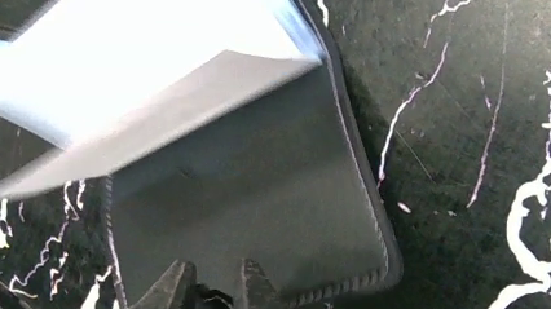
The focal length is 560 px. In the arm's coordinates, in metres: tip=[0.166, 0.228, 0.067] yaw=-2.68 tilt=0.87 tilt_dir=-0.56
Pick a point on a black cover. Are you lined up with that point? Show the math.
Black cover: pixel (258, 191)
Spot straight below the gripper: (297, 234)
Error right in the image ≈ -0.015 m
Error up in the image ≈ 0.014 m
Image right, in the arm's axes = (cos(yaw), sin(yaw)) = (cos(-2.68), sin(-2.68)) = (-0.895, -0.445)
Image up, in the arm's axes = (-sin(yaw), cos(yaw)) = (0.445, -0.895)
Move = error right · image right + error up · image up = -0.015 · (-0.895, -0.445) + 0.014 · (0.445, -0.895) = (0.020, -0.006) m
Target = tip + move = (0.166, 0.228) + (0.020, -0.006) = (0.186, 0.222) m
Length of the move = √(0.020² + (-0.006)²) = 0.021 m
Lined up (within 0.02 m)? 0.021 ≥ 0.02, so no
